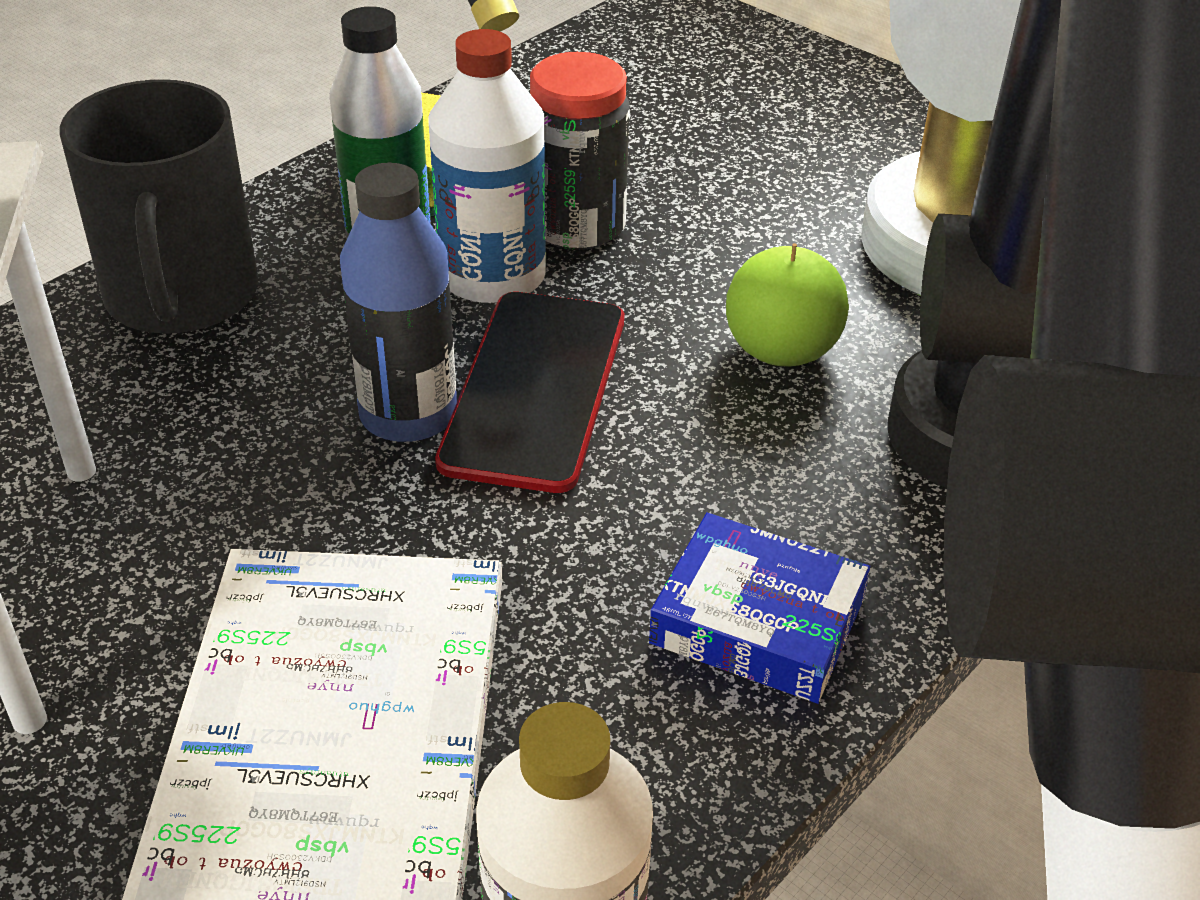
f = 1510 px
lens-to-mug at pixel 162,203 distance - 805 mm
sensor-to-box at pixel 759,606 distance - 685 mm
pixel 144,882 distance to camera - 588 mm
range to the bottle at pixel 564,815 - 496 mm
